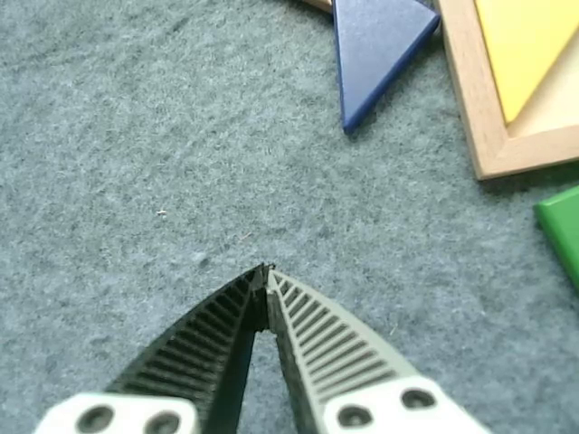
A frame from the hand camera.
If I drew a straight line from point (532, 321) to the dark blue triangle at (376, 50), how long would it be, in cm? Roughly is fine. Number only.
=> 10
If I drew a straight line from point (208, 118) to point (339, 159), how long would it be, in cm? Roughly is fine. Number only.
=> 5
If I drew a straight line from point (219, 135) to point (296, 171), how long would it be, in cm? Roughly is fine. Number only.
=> 3
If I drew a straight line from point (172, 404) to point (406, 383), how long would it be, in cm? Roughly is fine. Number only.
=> 4
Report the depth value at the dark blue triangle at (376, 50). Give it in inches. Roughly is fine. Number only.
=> 6
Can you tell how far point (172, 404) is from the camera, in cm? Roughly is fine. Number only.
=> 7
